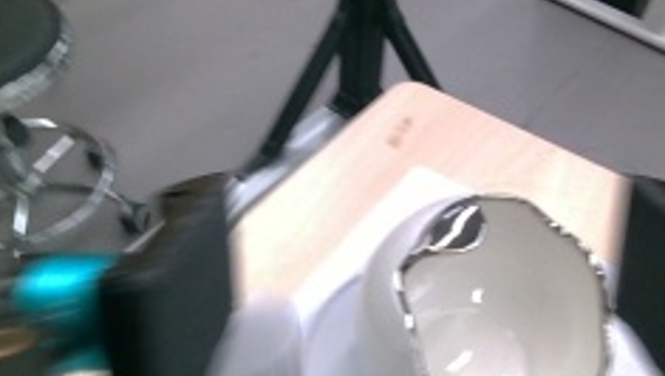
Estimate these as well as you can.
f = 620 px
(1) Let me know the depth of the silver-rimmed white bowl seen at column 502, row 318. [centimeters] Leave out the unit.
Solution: 36
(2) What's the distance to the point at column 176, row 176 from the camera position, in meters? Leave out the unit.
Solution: 1.35
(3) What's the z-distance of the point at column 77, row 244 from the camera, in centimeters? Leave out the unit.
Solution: 121
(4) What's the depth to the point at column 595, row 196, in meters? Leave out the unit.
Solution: 0.50
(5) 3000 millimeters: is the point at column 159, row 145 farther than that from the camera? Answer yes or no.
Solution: no
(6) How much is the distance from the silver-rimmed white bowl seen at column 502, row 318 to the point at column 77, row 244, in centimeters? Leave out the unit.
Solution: 103
